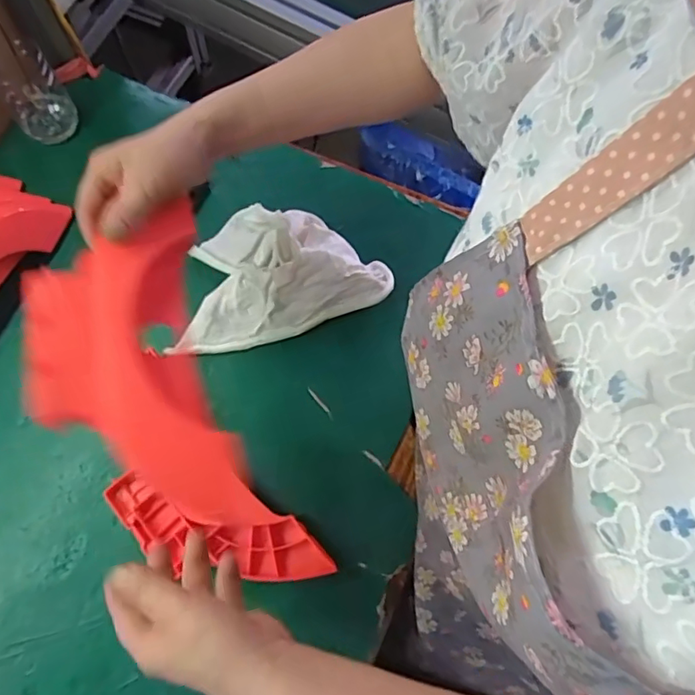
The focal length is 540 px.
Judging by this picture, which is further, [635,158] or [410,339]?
[410,339]

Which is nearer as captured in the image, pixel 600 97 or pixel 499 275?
pixel 600 97

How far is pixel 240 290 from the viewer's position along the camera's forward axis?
51.8 centimetres

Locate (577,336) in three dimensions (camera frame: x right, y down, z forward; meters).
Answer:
(0.092, -0.005, 0.223)

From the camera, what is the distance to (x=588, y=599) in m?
0.204

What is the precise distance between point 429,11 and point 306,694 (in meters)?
0.399

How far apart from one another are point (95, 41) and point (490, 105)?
0.999 meters

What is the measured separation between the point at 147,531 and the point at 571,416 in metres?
0.369

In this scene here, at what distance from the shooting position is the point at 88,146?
59.2cm

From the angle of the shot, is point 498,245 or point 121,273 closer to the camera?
point 498,245

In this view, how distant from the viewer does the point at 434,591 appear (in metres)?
0.440

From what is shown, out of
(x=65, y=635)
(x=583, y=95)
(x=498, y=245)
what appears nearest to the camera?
(x=583, y=95)

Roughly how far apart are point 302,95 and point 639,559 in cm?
34.5

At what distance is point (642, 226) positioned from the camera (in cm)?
20.4

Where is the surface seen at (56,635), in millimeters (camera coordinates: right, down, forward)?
(-243, 240, 434)

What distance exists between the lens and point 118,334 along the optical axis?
1.108 ft

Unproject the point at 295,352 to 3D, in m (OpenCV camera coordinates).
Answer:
(-0.051, 0.005, 0.517)

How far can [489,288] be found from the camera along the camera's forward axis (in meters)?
0.266

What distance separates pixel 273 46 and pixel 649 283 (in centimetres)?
59.4

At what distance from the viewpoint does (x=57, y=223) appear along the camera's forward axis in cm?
53.8

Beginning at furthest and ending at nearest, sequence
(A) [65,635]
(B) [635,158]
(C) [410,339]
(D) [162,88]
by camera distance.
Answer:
(D) [162,88] > (A) [65,635] > (C) [410,339] > (B) [635,158]

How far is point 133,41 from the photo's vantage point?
1278mm

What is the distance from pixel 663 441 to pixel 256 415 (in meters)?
0.363
